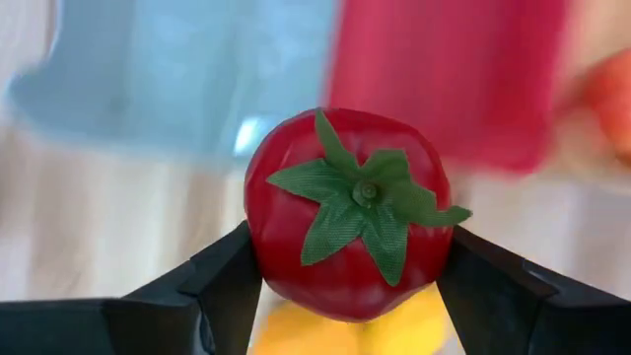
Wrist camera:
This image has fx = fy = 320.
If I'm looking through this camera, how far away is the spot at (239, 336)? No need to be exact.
The camera is 0.08 m from the spot at (239, 336).

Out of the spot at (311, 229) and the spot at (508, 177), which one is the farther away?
It's the spot at (508, 177).

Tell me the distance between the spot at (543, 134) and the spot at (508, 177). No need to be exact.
Around 0.04 m, point to point.

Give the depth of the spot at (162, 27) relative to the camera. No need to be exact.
The camera is 0.22 m from the spot at (162, 27).

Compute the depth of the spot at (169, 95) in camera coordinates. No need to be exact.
Its depth is about 0.22 m.

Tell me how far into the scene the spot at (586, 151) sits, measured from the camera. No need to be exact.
Looks like 0.23 m.

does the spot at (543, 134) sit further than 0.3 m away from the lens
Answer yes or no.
No

